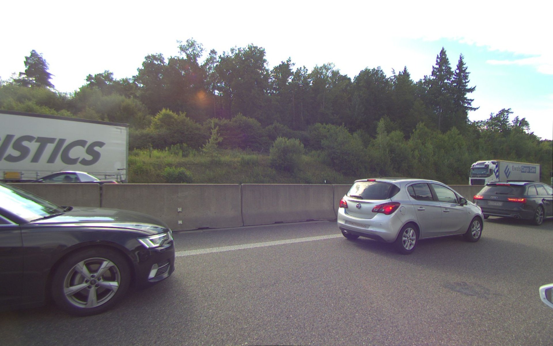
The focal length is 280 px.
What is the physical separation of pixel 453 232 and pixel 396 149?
42408 mm

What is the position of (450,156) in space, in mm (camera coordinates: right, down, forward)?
(32456, -3271, 53517)

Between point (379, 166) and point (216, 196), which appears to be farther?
point (379, 166)

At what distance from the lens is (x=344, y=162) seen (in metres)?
39.5

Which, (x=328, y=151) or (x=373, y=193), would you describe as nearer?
(x=373, y=193)

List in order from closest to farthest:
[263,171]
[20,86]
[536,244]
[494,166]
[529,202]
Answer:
1. [536,244]
2. [529,202]
3. [263,171]
4. [494,166]
5. [20,86]

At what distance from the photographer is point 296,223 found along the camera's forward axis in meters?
8.60

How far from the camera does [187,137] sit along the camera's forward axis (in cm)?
3728

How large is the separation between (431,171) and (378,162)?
12578mm

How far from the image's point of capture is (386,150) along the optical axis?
1827 inches

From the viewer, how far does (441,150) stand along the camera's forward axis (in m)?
55.0

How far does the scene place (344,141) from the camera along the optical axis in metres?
45.7

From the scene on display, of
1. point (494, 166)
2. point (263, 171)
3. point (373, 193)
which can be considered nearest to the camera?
point (373, 193)

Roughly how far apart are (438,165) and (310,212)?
50793 mm

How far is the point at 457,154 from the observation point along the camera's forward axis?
178 feet

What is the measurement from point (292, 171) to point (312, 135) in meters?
14.2

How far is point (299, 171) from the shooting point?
3541cm

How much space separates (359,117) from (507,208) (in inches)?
2786

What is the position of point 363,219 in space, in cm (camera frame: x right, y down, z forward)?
(175, 88, 583)

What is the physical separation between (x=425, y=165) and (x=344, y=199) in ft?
177

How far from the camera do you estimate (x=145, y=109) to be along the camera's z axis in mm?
57044

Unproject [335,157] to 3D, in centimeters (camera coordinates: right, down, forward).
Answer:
(796, -231, 3984)

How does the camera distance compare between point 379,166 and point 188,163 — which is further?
point 379,166
